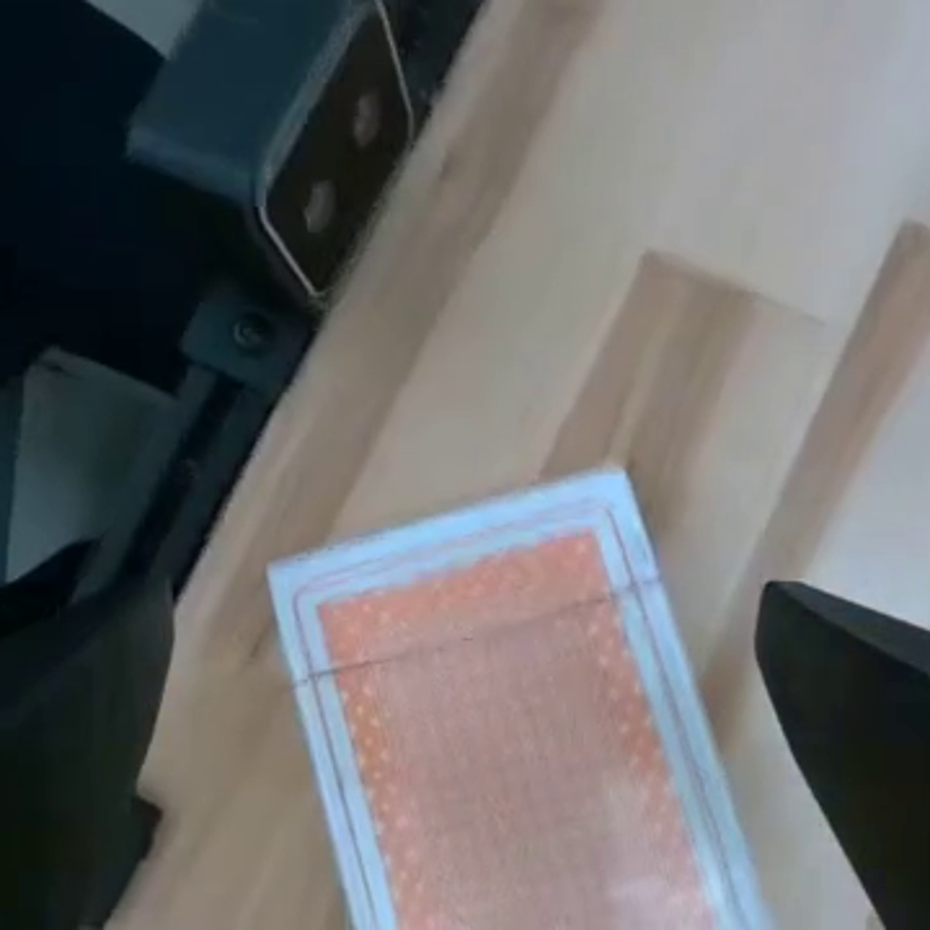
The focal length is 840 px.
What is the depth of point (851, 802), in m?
0.089
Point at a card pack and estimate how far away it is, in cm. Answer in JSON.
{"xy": [507, 711], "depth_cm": 14.5}
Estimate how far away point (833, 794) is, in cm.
9.2
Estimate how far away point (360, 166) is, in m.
0.156
